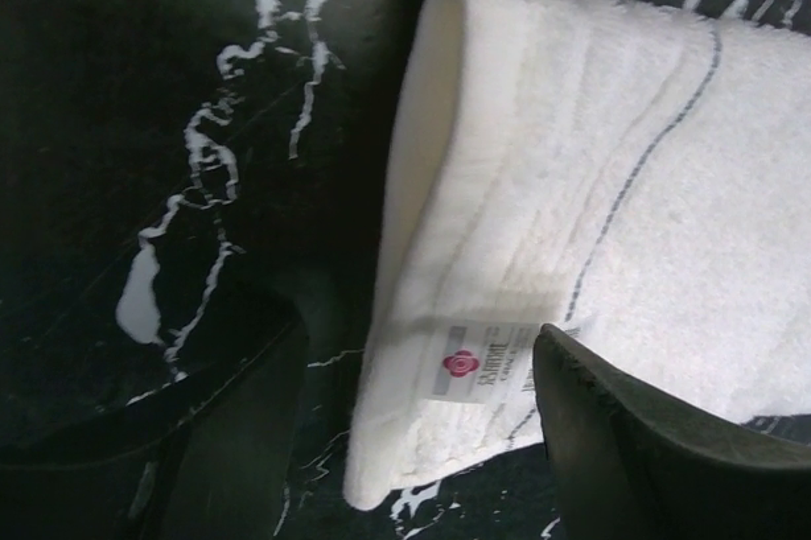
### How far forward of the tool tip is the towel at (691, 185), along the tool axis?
1.6 in

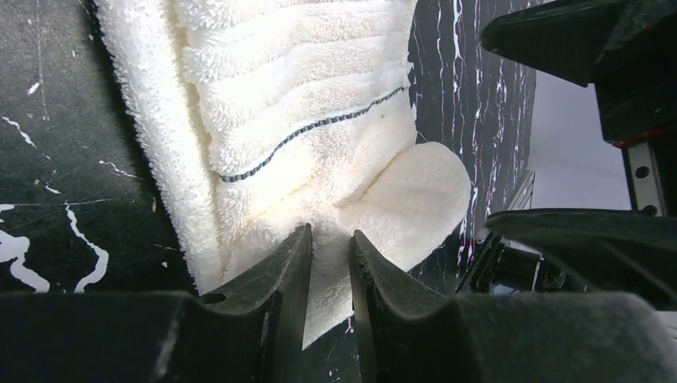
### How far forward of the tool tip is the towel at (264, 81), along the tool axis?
0.9 in

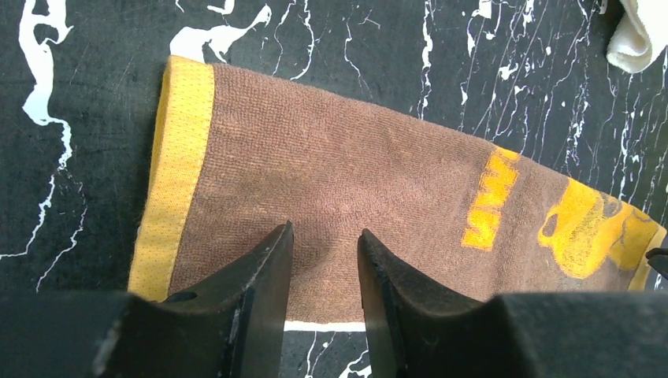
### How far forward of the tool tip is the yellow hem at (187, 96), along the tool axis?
1.1 in

